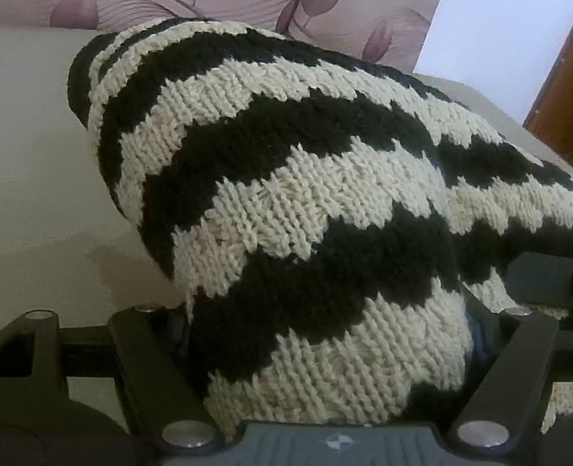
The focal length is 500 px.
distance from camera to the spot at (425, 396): 84 millimeters
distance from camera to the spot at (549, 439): 58 millimeters
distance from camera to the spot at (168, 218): 99 millimeters
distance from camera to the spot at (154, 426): 68 millimeters
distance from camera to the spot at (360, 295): 86 millimeters
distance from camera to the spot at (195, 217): 95 millimeters
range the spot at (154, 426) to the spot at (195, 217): 41 millimeters
